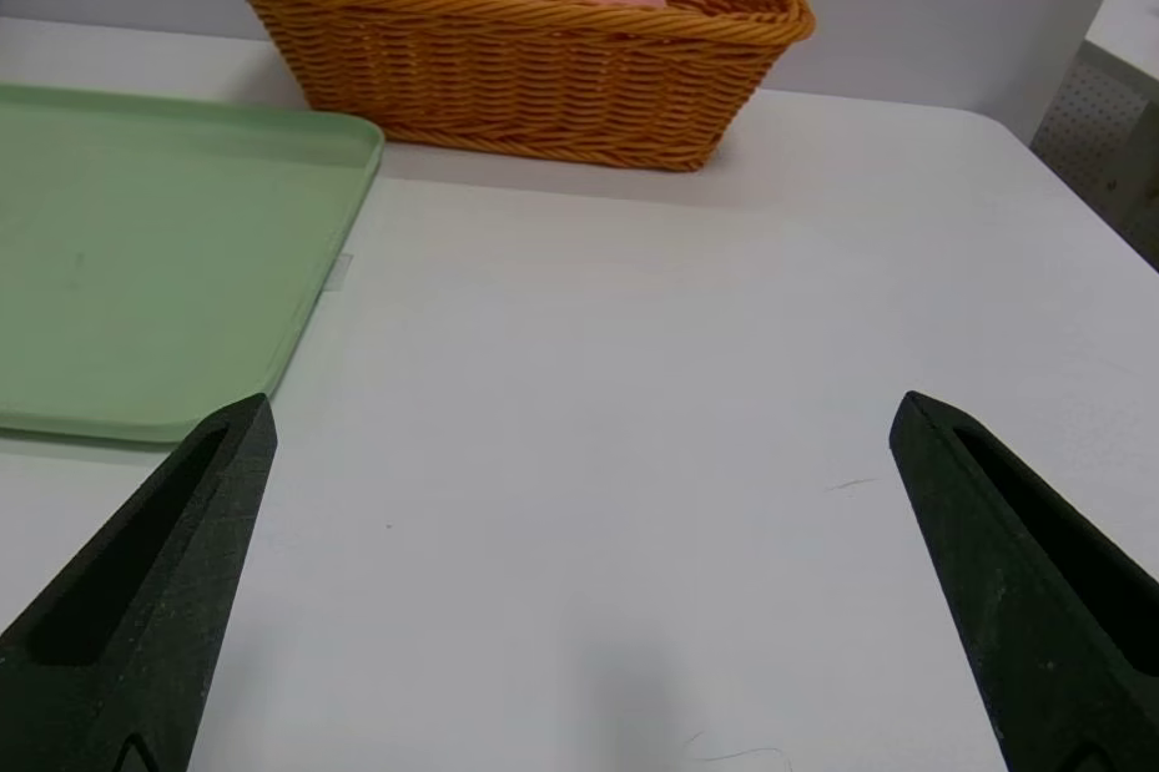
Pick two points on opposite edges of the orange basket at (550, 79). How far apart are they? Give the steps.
Actual span ~ 24.2 cm
Opposite edges: (301, 85), (757, 85)
Span in pixels = 757 - 301 = 456 px
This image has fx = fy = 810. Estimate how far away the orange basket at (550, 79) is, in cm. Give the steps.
Depth = focal length * actual span / span in pixels = 810 * 24.2 / 456 = 43.0 cm
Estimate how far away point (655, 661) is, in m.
0.216
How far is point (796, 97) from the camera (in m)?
0.568
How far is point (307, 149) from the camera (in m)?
0.434
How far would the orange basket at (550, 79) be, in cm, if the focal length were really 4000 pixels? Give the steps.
Depth = focal length * actual span / span in pixels = 4000 * 24.2 / 456 = 212.3 cm
